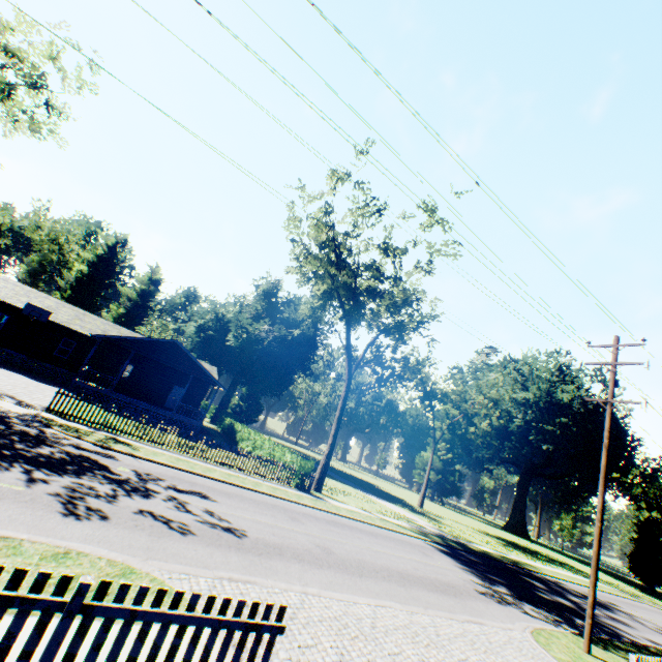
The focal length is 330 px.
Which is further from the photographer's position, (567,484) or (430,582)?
(567,484)

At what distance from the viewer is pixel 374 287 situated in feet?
80.8

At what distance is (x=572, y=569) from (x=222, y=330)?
53.7 m

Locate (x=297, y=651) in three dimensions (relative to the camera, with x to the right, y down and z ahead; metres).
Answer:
(-0.57, 5.42, 5.60)

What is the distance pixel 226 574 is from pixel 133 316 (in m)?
68.0

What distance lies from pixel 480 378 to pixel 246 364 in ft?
168

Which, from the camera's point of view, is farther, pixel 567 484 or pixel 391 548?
pixel 567 484

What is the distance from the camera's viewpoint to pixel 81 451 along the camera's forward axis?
39.0 ft

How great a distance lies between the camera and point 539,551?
155 ft

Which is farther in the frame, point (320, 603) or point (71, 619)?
point (320, 603)

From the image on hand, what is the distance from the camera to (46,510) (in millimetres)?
7078

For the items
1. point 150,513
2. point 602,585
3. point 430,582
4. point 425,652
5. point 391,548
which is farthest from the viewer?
point 602,585

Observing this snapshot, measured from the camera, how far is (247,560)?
837cm

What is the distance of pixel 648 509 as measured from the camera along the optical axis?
49.4 meters

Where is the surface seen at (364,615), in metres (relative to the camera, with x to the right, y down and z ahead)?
(0.79, 6.69, 7.77)

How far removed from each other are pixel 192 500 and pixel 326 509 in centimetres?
897

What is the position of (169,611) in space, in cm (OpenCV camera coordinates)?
(-179, 310, 365)

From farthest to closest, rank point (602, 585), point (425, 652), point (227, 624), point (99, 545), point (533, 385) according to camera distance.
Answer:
point (533, 385), point (602, 585), point (425, 652), point (99, 545), point (227, 624)

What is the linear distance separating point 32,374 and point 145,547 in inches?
1090

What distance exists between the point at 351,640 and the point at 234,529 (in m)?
4.97

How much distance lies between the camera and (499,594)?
14.8 m

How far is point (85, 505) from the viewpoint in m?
7.97

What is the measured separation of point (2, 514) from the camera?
6.34m
